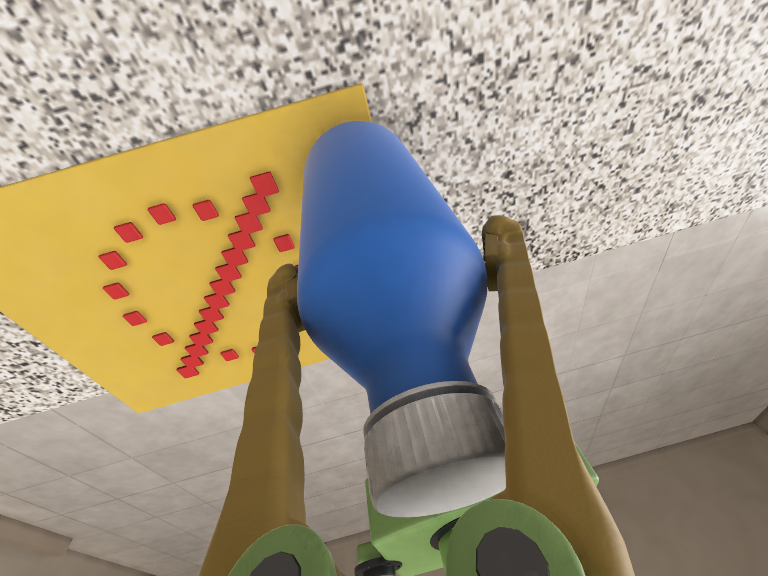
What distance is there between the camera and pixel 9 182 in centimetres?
23.7

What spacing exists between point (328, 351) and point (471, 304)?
57 mm

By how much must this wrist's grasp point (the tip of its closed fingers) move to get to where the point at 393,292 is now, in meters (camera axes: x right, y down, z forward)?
(-0.001, 0.017, -0.071)

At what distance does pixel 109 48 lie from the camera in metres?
0.20

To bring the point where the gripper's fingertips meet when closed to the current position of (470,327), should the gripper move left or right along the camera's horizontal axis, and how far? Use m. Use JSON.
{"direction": "right", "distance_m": 0.027}

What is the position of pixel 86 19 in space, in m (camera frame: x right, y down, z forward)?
(-0.185, -0.167, 0.194)

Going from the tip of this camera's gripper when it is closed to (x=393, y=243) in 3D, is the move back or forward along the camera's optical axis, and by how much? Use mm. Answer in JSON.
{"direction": "back", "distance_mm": 67}

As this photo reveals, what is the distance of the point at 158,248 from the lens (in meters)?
0.28

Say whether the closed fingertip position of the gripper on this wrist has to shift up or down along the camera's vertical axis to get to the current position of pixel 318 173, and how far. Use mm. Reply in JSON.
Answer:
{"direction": "up", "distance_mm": 47}

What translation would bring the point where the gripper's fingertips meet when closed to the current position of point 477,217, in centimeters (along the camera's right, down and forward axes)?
(9.2, -5.8, 14.9)

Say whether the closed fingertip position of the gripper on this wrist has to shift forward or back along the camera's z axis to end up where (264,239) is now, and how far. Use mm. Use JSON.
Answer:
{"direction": "forward", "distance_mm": 120}

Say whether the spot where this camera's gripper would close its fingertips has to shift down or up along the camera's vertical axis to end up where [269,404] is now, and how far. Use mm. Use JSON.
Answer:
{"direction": "down", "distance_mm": 47}

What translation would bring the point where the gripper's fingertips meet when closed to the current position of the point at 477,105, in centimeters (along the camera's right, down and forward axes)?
(7.3, -13.6, 8.6)

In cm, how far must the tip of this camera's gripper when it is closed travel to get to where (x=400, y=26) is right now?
17.7

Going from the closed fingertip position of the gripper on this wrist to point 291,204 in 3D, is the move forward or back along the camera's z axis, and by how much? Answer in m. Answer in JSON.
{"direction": "forward", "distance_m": 0.105}

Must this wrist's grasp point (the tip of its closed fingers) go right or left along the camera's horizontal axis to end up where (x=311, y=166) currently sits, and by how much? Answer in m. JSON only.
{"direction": "left", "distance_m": 0.049}

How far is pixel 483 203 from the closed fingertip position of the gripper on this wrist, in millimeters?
184

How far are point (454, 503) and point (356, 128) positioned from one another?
0.20 metres

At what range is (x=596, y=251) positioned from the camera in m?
0.38

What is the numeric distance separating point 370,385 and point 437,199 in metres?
0.08
